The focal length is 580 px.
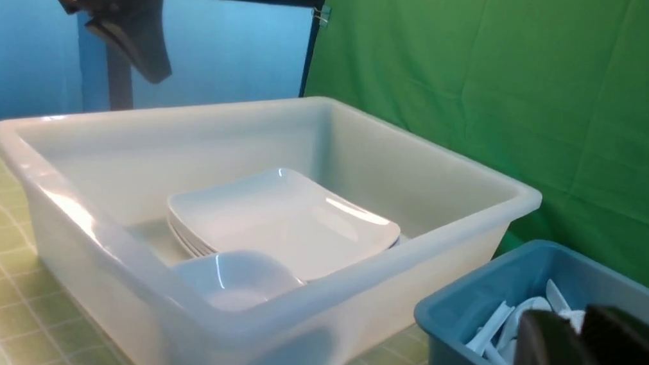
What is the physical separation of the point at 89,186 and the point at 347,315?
364 millimetres

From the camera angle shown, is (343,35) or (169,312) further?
(343,35)

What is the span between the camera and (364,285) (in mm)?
487

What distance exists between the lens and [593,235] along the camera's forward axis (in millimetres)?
693

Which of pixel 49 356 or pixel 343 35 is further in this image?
pixel 343 35

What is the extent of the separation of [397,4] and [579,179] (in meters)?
0.378

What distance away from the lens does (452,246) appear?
0.586 meters

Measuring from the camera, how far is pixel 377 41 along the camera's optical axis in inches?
36.03

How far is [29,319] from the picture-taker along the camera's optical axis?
0.581 metres

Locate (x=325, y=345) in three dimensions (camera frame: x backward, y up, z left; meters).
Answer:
(-0.523, -0.147, -0.001)

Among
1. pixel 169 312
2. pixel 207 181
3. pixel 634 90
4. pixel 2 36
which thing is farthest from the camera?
pixel 2 36

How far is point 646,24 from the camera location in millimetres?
631

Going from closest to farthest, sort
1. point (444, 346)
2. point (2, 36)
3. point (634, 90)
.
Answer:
1. point (444, 346)
2. point (634, 90)
3. point (2, 36)

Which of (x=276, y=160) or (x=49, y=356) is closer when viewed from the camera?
(x=49, y=356)

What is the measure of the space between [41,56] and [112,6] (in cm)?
70.3

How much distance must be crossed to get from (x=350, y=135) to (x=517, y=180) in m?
0.280

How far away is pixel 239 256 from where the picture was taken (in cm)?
58.0

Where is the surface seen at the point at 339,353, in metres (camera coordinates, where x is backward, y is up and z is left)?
(-0.557, -0.165, -0.014)

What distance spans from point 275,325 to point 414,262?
17.3cm

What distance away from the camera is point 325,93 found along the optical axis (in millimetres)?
1014

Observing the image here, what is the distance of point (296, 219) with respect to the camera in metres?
0.831

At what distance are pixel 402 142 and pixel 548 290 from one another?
28.8 cm

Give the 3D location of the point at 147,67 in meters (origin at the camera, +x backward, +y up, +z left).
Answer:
(-0.539, 0.104, 0.158)
